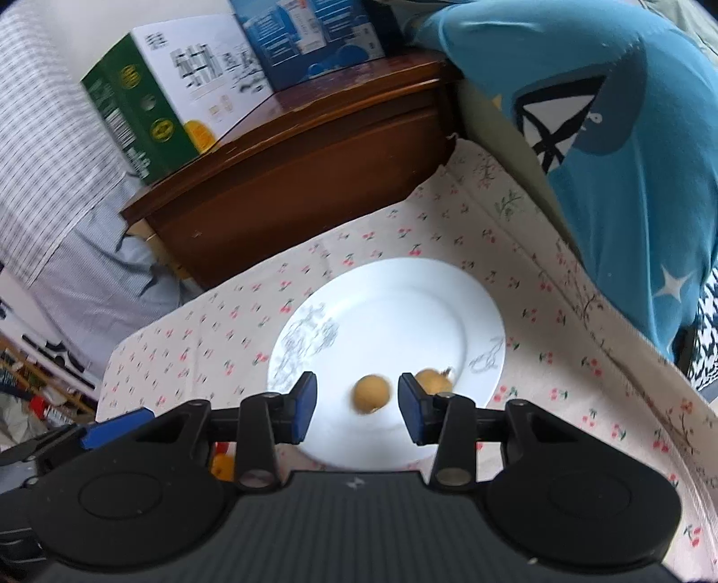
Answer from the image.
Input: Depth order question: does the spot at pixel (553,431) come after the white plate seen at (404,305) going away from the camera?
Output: no
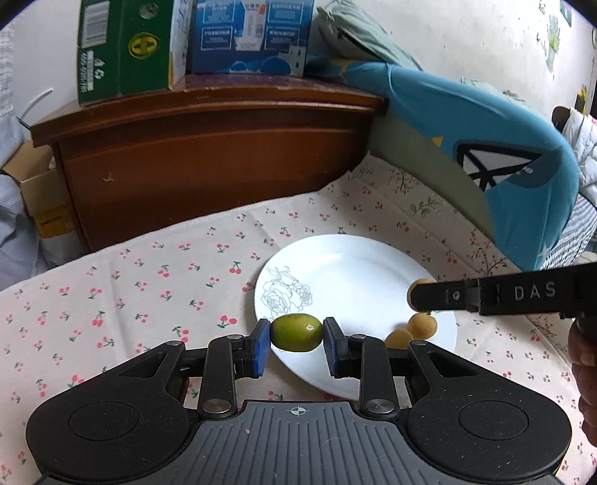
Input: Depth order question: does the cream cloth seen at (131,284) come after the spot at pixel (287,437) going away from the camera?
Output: yes
